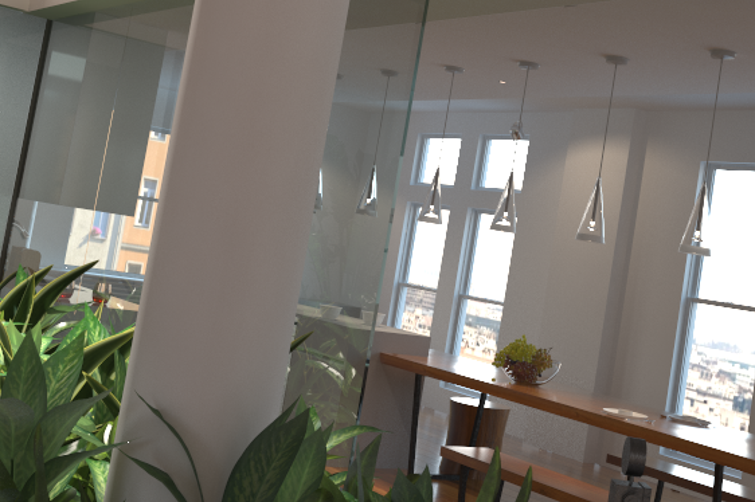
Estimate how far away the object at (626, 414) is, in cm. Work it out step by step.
Opposite edges: (603, 409), (649, 420)
Real size ≈ 23.4 cm
Size in the image = √((649 − 603)² + (420 − 409)²) = 47 px
Focal length ≈ 1190 px
Depth = focal length × real size / size in the image = 1190 × 23.4 / 47 = 592.5 cm
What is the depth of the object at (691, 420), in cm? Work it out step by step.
Opposite edges: (666, 416), (711, 425)
Real size ≈ 23.3 cm
Size in the image = √((711 − 666)² + (425 − 416)²) = 46 px
Depth = focal length × real size / size in the image = 1190 × 23.3 / 46 = 602.8 cm
